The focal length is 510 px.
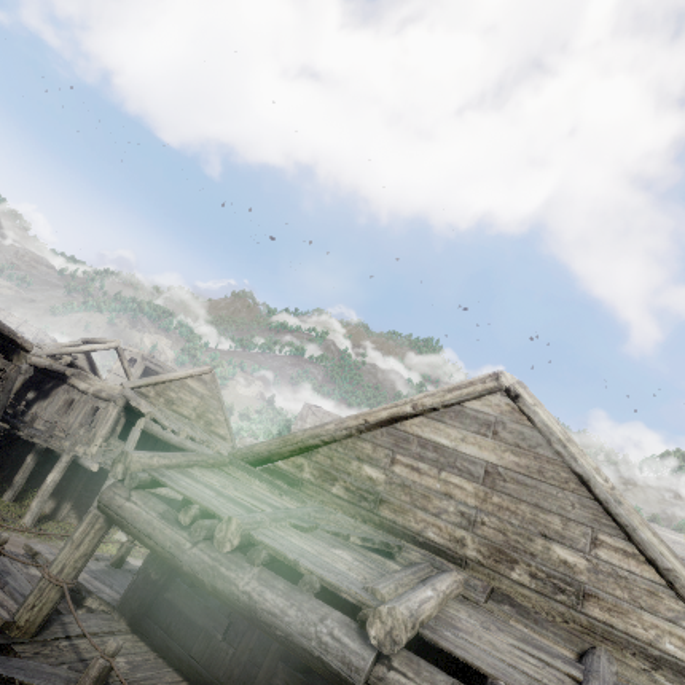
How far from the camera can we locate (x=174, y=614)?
8373mm

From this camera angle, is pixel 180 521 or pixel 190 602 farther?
pixel 190 602

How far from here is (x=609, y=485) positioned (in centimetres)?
725

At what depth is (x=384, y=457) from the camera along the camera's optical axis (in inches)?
341

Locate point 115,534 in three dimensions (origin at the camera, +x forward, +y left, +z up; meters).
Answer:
(22.28, 10.19, -8.61)

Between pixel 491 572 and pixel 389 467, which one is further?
pixel 389 467

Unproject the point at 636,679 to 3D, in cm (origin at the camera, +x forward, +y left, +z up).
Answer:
(622, -335, -389)

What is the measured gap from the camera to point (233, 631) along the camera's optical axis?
791cm

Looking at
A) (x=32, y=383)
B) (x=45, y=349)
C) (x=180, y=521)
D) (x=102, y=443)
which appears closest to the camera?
(x=180, y=521)

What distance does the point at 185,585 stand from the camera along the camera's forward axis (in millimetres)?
8515

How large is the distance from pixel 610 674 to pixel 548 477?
242cm

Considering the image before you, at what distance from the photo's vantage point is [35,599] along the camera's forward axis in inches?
266

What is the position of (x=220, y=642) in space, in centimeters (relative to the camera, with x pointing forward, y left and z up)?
(788, 191, -466)

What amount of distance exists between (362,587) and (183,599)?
4.03 metres

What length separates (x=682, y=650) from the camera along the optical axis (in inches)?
248

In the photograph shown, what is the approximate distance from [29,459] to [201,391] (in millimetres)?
8970

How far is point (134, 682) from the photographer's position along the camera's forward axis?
6934 millimetres

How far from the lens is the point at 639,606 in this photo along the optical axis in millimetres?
6604

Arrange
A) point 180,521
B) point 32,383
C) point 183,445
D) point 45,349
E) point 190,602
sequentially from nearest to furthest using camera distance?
1. point 180,521
2. point 190,602
3. point 183,445
4. point 32,383
5. point 45,349

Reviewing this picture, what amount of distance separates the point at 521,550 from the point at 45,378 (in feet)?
85.8

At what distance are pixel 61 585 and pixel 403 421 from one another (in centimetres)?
564

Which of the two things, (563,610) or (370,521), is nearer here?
(563,610)

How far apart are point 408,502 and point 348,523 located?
1010mm
